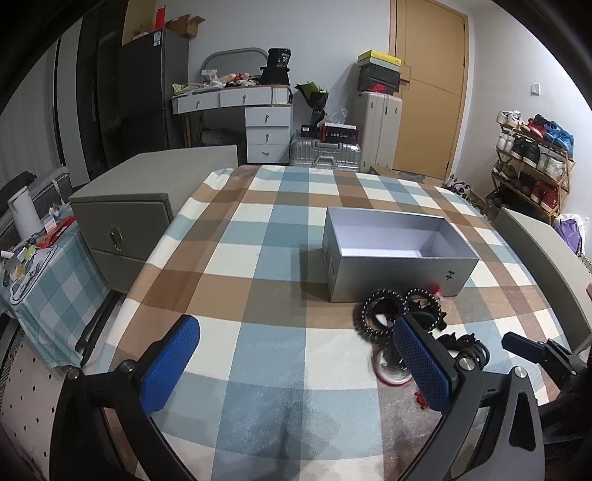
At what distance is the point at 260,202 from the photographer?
412 millimetres

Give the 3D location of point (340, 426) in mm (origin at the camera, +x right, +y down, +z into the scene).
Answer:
(34, 134, 137)

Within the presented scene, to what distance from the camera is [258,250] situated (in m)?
0.302

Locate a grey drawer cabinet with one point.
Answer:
(126, 229)

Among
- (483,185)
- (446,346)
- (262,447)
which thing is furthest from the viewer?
(483,185)

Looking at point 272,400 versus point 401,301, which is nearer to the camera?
point 272,400

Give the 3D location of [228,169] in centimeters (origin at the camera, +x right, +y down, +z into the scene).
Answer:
(-17.1, -21.1, 53.3)

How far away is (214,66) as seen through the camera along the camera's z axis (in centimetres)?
143.3

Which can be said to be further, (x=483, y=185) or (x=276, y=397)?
(x=483, y=185)

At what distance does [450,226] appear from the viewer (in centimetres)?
26.6

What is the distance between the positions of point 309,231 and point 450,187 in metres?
1.930

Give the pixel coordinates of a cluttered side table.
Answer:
[44,266]

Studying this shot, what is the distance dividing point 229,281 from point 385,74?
72.37 inches

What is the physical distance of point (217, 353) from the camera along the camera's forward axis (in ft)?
0.601

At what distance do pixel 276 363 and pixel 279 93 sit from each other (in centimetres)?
172.8

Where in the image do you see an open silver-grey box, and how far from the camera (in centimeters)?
[392, 276], 21.9 centimeters

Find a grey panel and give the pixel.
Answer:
(544, 259)

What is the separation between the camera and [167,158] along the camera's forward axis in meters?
0.531

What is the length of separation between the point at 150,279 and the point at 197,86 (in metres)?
1.912

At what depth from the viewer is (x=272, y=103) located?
1.388 meters

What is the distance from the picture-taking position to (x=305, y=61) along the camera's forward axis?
1.476 metres

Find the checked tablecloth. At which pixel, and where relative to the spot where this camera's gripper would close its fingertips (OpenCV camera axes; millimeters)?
(259, 259), offset (-47, -26, 158)
